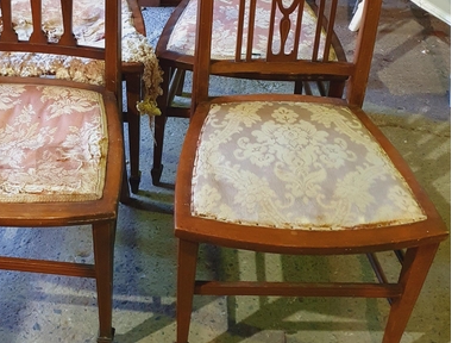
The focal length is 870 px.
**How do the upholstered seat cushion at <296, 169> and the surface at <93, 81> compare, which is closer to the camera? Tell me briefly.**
I'd say the upholstered seat cushion at <296, 169>.

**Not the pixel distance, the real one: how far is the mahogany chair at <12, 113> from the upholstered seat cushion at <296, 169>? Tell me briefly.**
My estimate is 53 centimetres.

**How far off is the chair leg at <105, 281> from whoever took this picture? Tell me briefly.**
That's 152 centimetres.

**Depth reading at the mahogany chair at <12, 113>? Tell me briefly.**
I'd estimate 160 centimetres.

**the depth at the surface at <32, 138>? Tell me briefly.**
About 154 centimetres from the camera.

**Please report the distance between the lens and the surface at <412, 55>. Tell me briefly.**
Close to 260 centimetres.

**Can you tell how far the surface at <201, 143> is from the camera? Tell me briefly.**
I'd estimate 154 centimetres.

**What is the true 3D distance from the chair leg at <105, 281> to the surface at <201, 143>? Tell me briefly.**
I'd say 29 centimetres.

